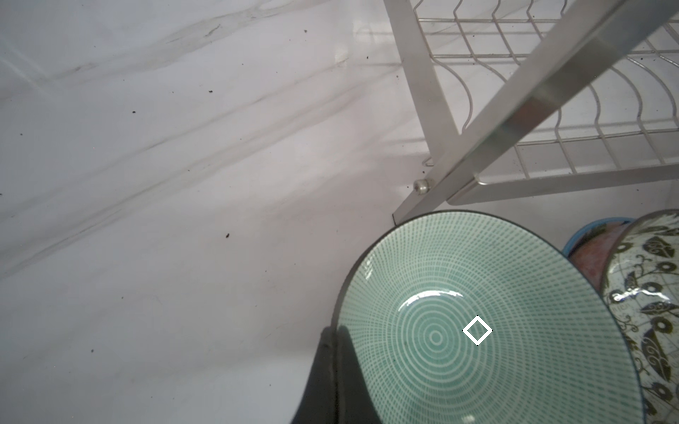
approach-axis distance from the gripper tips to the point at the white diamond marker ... 22 mm
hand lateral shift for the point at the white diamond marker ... right: 75 mm
